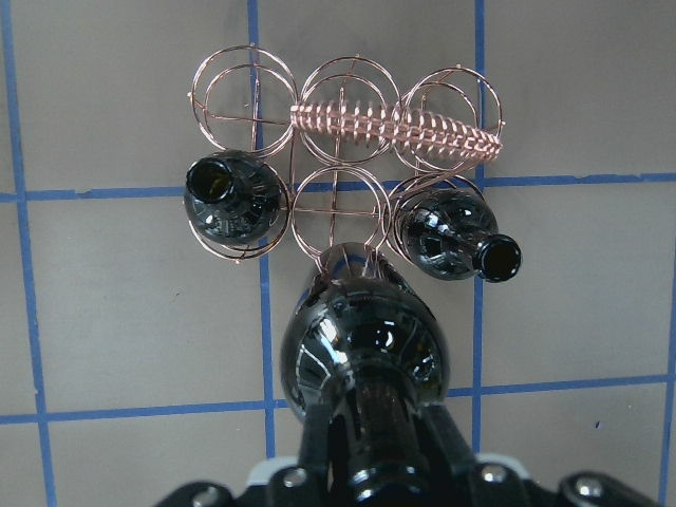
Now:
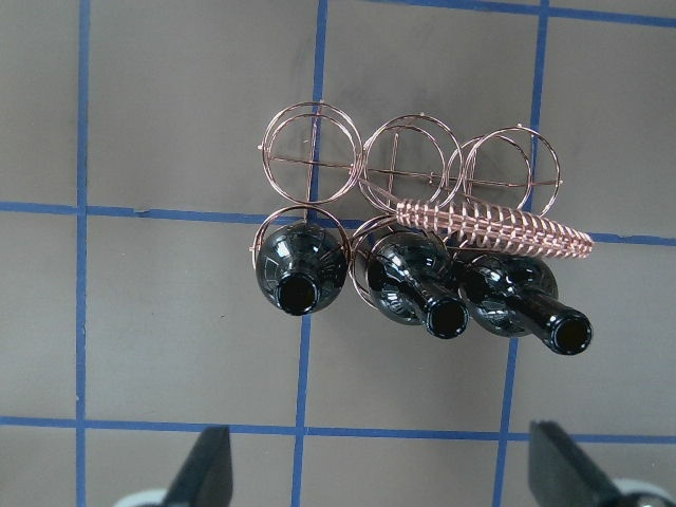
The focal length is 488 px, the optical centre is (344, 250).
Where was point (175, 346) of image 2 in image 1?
[132, 329]
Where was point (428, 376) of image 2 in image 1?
hidden
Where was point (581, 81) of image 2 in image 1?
[522, 22]
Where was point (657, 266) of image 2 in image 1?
[616, 205]
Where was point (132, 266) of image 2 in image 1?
[79, 250]
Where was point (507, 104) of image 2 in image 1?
[449, 51]
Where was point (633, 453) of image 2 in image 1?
[609, 396]
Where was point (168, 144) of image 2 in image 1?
[103, 120]
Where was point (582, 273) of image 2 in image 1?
[541, 218]
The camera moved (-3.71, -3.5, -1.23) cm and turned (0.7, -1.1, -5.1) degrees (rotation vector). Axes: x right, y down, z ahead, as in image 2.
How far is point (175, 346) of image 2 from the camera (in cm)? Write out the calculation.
Same point in image 1: (132, 329)
Lens distortion: small
Without the rotation = (132, 329) rotated by (-0.7, 1.1, 5.1) degrees = (136, 316)
Disparity in x = 136 - 175 = -39 px
Pixels from centre = 136 - 344 = -208 px
Depth = (focal length * move right - pixels from centre * move ahead) / disparity = (488 * (-3.71) - (-208) * (-1.23)) / (-39) = (-1810.48 - 255.84) / (-39) = -2066.32 / (-39) = 53.0 cm
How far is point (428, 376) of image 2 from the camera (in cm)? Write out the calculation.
Same point in image 1: hidden, so can't triangulate
Depth by eye ~ 55.9 cm
